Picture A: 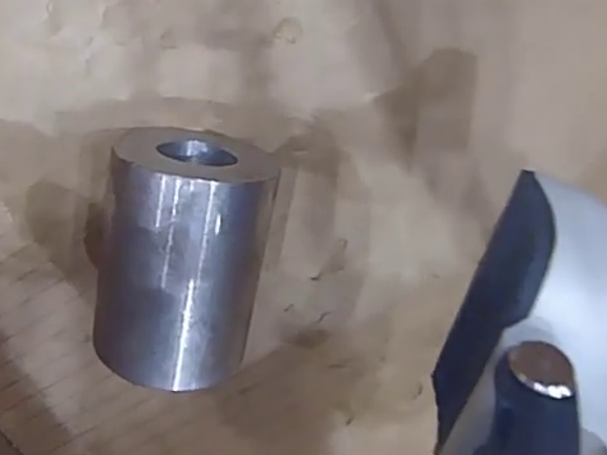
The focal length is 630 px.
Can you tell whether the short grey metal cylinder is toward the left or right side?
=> left
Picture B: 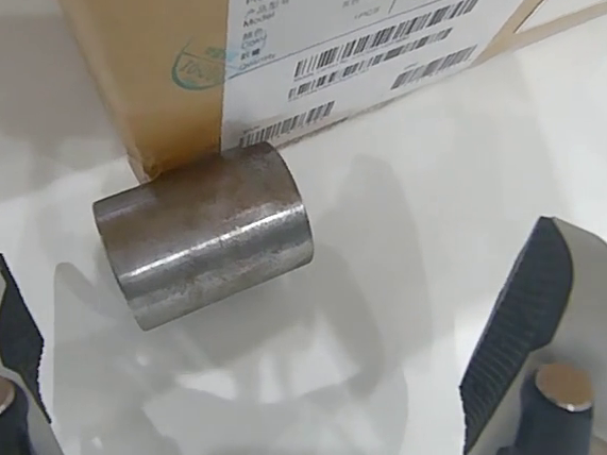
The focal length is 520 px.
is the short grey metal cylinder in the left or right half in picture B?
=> left
